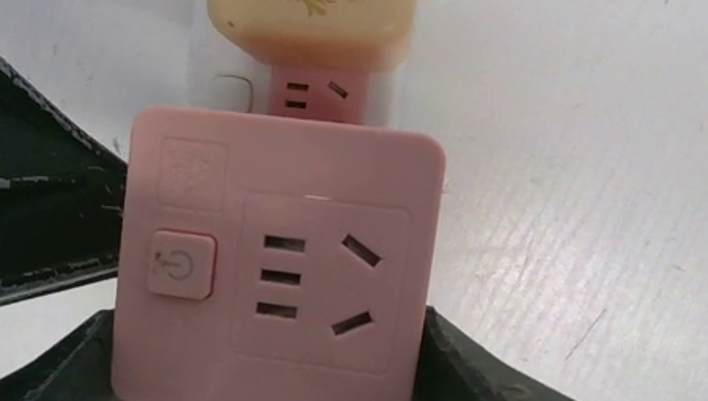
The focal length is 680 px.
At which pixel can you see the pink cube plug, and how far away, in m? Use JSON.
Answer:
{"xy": [282, 277], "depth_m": 0.120}

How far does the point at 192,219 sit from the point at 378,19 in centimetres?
8.5

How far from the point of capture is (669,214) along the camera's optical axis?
0.868ft

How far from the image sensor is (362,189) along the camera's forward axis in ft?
0.387

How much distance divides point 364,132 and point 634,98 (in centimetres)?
17.8

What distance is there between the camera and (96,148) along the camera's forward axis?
162 millimetres

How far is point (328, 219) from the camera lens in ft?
0.388

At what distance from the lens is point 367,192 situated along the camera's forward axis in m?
0.118

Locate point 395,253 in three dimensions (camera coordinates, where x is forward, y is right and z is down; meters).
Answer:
(0.118, 0.007, 0.009)

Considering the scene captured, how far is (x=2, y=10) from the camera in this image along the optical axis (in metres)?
0.277

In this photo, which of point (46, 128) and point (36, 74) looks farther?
point (36, 74)

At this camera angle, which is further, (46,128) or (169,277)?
(46,128)

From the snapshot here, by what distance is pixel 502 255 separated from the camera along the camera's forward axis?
0.882 ft

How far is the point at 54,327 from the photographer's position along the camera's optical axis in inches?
11.08

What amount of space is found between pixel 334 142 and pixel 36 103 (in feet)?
0.248

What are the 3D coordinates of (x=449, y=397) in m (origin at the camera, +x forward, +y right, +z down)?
(0.113, 0.015, 0.032)

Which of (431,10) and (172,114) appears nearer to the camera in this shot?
(172,114)

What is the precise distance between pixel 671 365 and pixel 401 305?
0.190 m
